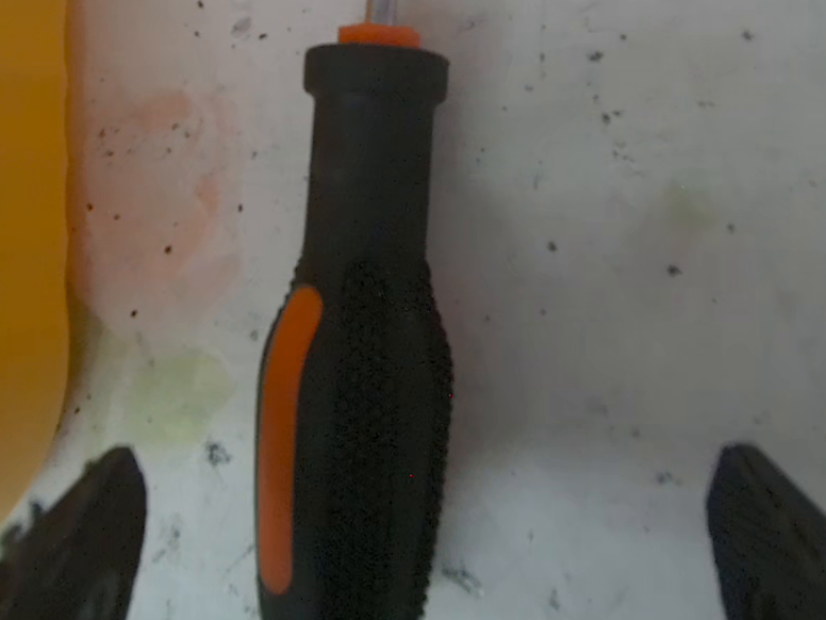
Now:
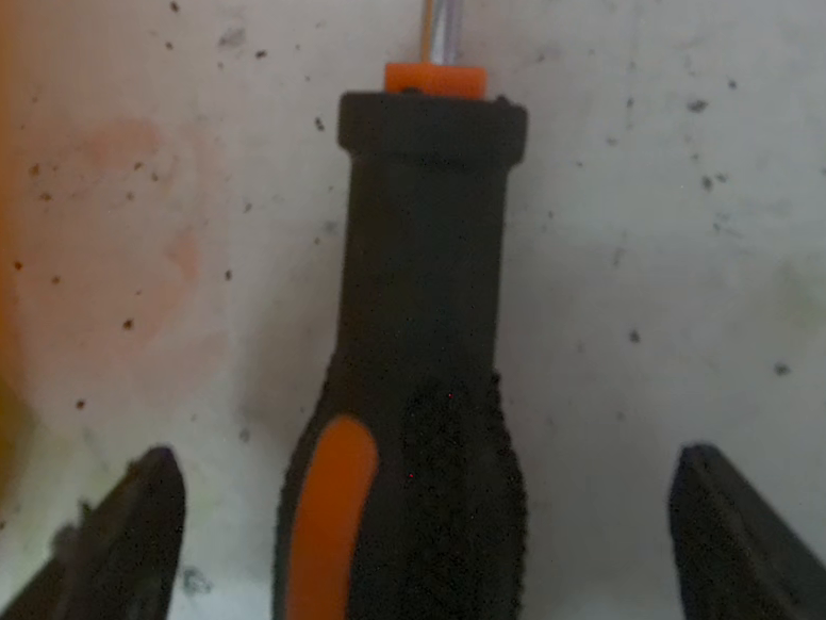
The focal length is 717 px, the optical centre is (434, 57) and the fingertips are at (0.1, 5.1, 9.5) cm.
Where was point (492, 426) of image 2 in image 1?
[418, 299]
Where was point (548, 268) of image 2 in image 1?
[482, 193]
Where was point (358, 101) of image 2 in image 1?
[316, 54]
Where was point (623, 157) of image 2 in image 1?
[538, 100]
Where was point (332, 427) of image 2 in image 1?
[293, 300]
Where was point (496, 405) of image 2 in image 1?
[425, 287]
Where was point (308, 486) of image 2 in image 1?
[274, 349]
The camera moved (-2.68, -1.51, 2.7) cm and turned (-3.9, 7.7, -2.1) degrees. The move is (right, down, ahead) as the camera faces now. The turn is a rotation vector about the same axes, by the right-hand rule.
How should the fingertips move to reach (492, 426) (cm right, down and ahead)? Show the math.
Same point in image 1: (418, 299)
Lens distortion: small
With the camera's turn undone = (418, 299) rotated by (3.9, -7.7, 2.1) degrees = (314, 246)
Parallax in y = 246 - 426 = -180 px
Pixels from centre = 246 - 57 = 189 px
Depth = (focal length · move down - pixels from centre · move ahead) / parallax = (717 · (-1.51) - 189 · 2.7) / (-180) = (-1082.67 - 510.3) / (-180) = -1592.97 / (-180) = 8.8 cm
Right of the camera ≈ 0.7 cm
Down from the camera ≈ 4.2 cm
From the fingertips = (right, down, depth) - fingertips = (0.7, 4.2, 8.8) - (0.1, 5.1, 9.5) = (0.6, -0.9, -0.7) cm
Would the fingertips close on that exact spot? maybe
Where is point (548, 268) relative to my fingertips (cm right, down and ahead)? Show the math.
Same point in image 1: (482, 193)
Lens distortion: small
With the camera's turn undone = (482, 193) rotated by (3.9, -7.7, 2.1) degrees = (381, 143)
Parallax in x = 381 - 548 = -167 px
Pixels from centre = 381 - 434 = -53 px
Depth = (focal length · move right - pixels from centre · move ahead) / parallax = (717 · (-2.68) - (-53) · 2.7) / (-167) = (-1921.56 - (-143.1)) / (-167) = -1778.46 / (-167) = 10.6 cm
Right of the camera ≈ 1.7 cm
Down from the camera ≈ 2.9 cm
From the fingertips = (right, down, depth) - fingertips = (1.7, 2.9, 10.6) - (0.1, 5.1, 9.5) = (1.6, -2.2, 1.1) cm
Would the fingertips close on that exact spot? no
